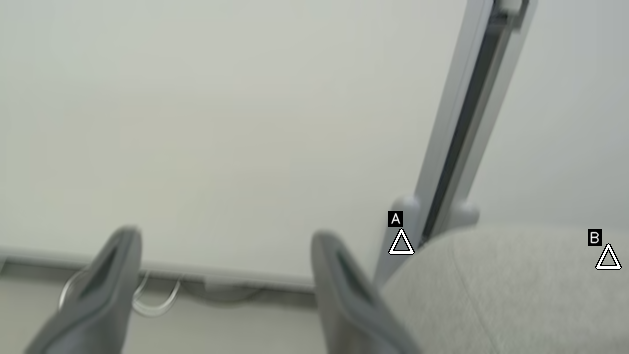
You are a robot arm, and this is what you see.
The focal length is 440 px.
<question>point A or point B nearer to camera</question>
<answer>It looks like point B is nearer.</answer>
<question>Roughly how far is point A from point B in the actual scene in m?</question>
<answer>approx 0.364 meters</answer>
